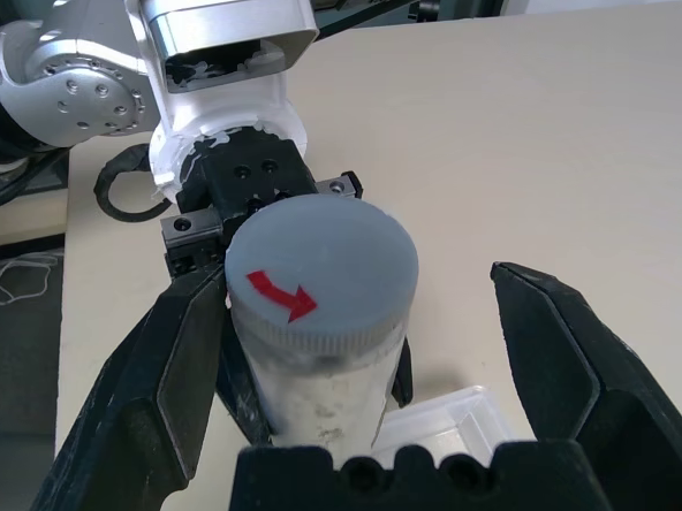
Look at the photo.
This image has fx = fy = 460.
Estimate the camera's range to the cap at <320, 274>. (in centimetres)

11.2 centimetres.

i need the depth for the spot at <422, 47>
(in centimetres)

Roughly 69.3 centimetres.

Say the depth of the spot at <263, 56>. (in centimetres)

I'd say 15.6 centimetres.

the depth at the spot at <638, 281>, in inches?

About 15.5 inches from the camera.

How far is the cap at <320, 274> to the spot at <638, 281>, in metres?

approx 0.385 metres

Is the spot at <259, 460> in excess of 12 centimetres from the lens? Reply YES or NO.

NO

